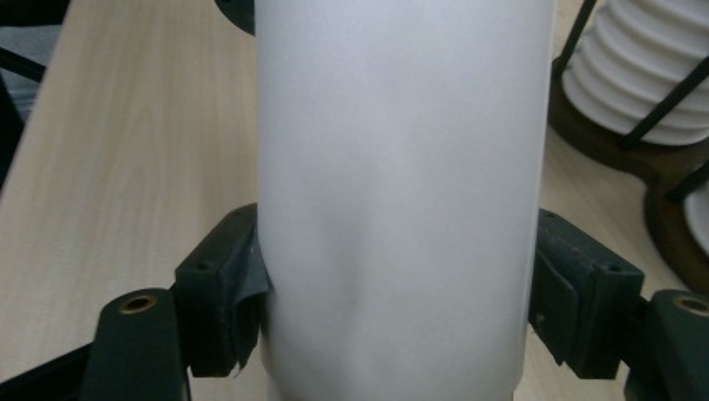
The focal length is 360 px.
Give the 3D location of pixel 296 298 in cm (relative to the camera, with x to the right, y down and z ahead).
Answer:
(-1.0, 1.8, 6.5)

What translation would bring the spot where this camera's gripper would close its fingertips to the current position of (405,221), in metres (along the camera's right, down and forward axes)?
(-0.001, -0.003, -0.058)

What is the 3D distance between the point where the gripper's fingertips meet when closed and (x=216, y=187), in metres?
0.11

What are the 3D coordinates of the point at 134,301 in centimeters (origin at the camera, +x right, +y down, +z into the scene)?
(-3.8, 1.7, 6.2)

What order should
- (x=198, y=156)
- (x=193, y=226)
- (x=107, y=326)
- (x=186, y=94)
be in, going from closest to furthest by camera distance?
(x=107, y=326) < (x=193, y=226) < (x=198, y=156) < (x=186, y=94)

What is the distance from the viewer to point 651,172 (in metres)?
0.20

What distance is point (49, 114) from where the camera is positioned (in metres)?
0.21

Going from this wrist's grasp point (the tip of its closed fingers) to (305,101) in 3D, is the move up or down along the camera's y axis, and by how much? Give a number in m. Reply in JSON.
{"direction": "up", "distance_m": 0.021}

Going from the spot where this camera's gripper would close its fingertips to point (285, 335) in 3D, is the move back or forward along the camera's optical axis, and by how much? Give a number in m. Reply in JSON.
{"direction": "back", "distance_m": 0.043}

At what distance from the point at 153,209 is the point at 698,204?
0.26 m

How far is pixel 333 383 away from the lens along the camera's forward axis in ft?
0.21

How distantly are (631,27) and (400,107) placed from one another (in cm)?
19.0

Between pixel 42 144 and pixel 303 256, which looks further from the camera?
pixel 42 144

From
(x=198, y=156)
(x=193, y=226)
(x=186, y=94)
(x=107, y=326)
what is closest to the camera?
(x=107, y=326)

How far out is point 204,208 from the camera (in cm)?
18.2

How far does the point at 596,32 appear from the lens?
7.66 inches

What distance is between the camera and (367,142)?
0.05 metres

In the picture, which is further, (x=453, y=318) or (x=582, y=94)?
(x=582, y=94)

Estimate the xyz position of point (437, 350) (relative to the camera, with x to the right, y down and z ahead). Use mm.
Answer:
(14, 26, 62)

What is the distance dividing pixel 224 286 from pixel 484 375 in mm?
50

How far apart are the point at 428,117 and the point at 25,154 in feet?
0.79

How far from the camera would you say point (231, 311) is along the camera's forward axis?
0.214 ft

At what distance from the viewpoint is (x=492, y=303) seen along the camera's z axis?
0.06m

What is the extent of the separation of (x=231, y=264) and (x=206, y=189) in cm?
13.5

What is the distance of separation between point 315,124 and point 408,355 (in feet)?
0.14

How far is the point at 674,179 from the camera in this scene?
19.0 centimetres
